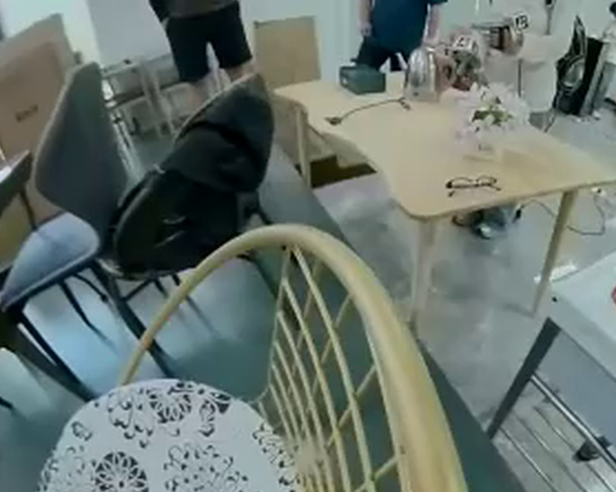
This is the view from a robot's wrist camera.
- Give a pixel on the wooden table, and its distance along the optical axis in mm.
- column 448, row 162, 890 mm
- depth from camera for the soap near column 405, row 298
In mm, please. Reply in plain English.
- No soap in view, so I can't say.
